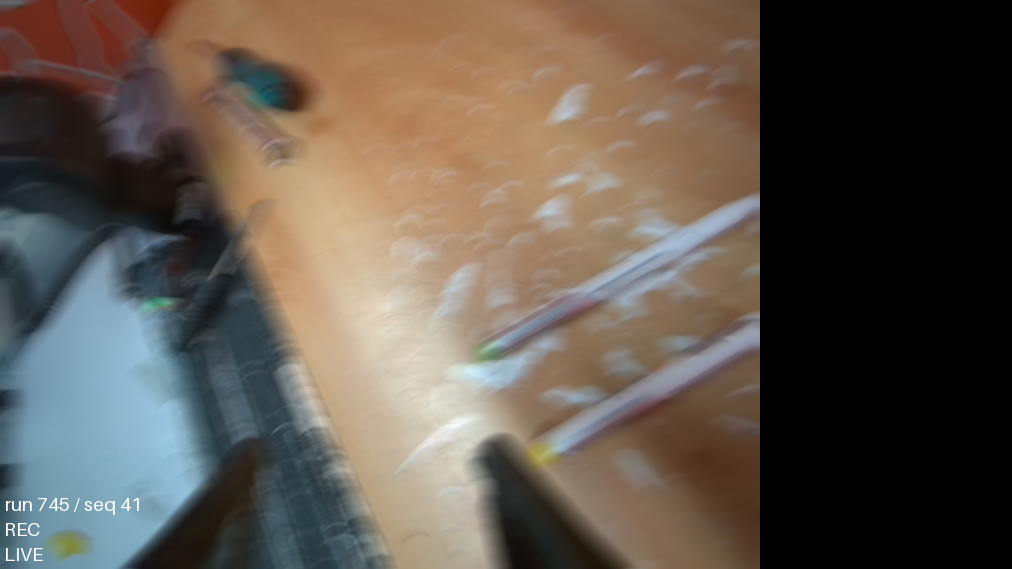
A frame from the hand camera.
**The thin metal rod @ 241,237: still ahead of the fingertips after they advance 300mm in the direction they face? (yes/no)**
No.

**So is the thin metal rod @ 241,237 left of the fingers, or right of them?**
Left.

